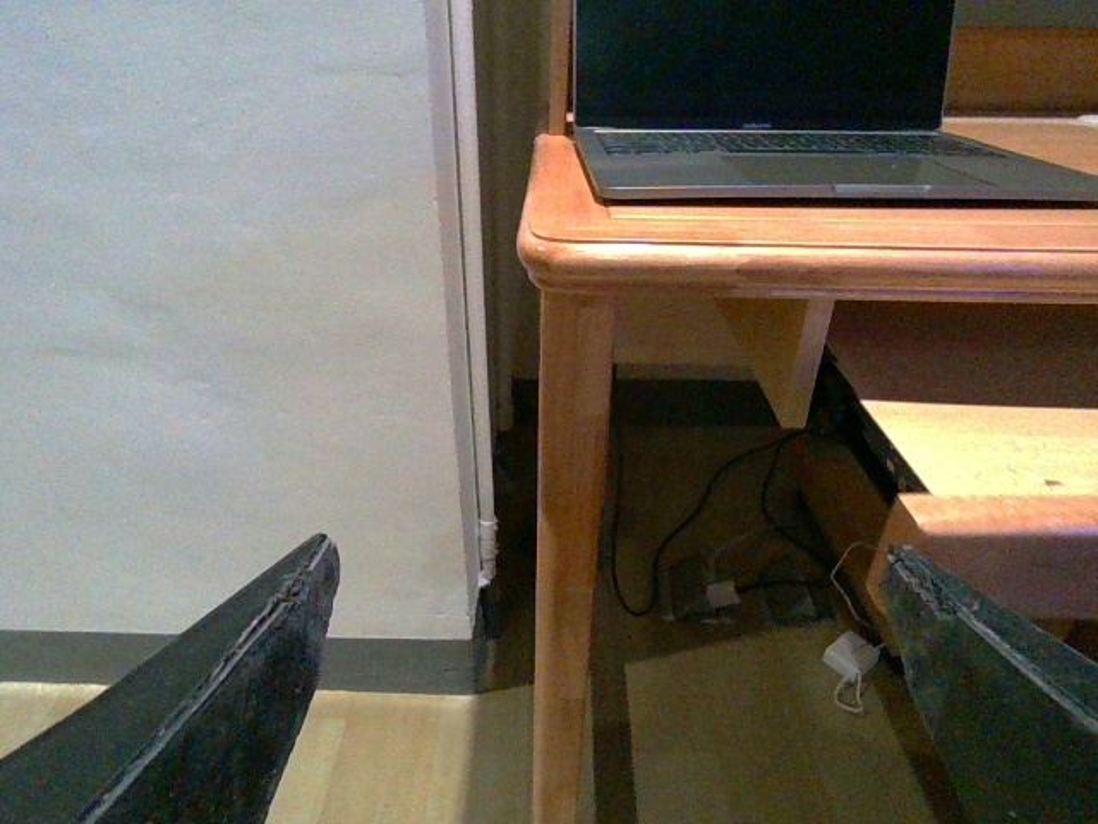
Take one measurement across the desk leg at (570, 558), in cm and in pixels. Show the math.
Real size ≈ 3.6 cm
Opposite edges: (538, 558), (594, 559)
Size in pixels = √((594 - 538)² + (559 - 558)²) = 56 px
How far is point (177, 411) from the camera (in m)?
0.701
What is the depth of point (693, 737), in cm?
90.1
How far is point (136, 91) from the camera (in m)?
0.544
